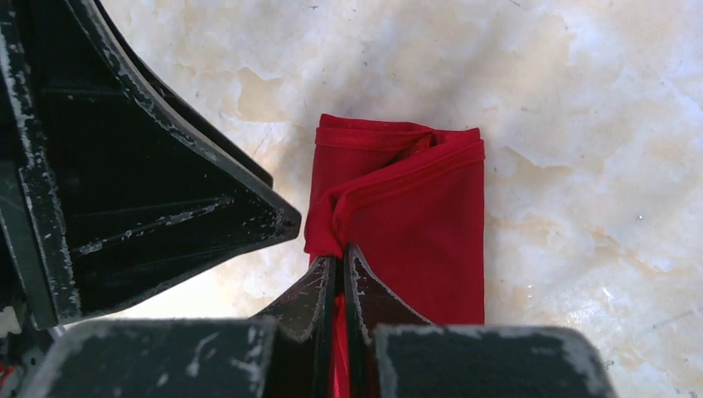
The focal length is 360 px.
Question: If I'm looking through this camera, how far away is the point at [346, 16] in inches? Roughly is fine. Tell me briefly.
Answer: Close to 7 inches.

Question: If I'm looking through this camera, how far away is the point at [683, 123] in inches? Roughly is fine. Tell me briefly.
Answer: Close to 5 inches.

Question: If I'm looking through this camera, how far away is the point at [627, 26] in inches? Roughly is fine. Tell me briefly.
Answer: Close to 6 inches.

